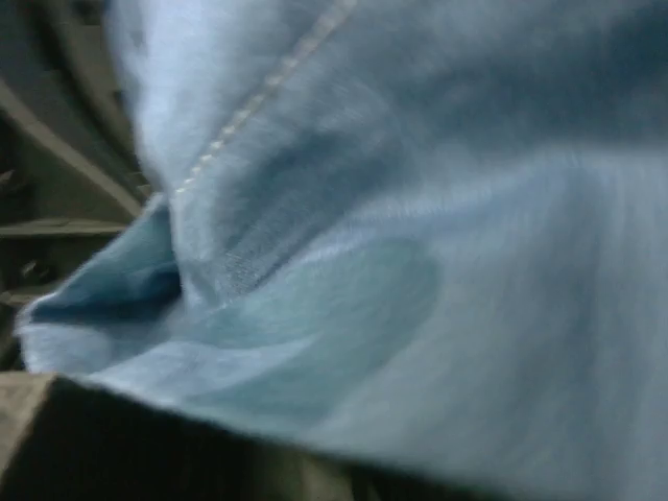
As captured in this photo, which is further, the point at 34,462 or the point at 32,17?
the point at 32,17

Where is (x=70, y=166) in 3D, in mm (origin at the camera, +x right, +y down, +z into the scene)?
(-75, -24, 116)

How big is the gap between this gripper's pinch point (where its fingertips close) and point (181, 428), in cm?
10.0

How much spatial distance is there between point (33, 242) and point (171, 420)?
118 millimetres

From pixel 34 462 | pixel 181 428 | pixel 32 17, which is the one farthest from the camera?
pixel 32 17

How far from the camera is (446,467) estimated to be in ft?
0.15

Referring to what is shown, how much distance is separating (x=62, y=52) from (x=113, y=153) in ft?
0.14

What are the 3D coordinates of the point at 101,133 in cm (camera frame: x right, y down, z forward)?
(-7.6, -3.9, 13.3)

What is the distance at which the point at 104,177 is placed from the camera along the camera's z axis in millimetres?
118

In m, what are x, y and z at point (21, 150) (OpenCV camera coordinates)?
(-0.096, -0.031, 0.123)

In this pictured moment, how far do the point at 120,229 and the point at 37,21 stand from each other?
0.08m

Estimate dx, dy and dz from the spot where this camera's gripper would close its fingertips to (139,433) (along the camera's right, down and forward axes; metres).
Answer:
(-0.015, 0.002, -0.104)

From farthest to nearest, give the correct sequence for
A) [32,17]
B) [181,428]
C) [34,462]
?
[32,17], [181,428], [34,462]

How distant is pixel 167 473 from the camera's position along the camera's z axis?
0.05 metres

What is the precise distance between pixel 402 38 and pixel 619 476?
6.0 cm

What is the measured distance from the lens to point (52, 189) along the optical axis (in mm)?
123

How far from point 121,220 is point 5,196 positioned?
49 mm

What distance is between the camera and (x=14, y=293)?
0.435 ft

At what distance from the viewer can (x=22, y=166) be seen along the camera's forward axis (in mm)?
126

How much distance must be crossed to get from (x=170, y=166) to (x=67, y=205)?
2.79 inches

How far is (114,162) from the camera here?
126 millimetres

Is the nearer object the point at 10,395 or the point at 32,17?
the point at 10,395

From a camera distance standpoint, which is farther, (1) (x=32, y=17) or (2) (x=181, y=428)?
(1) (x=32, y=17)

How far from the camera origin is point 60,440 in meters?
0.03

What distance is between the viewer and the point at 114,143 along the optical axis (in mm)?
132
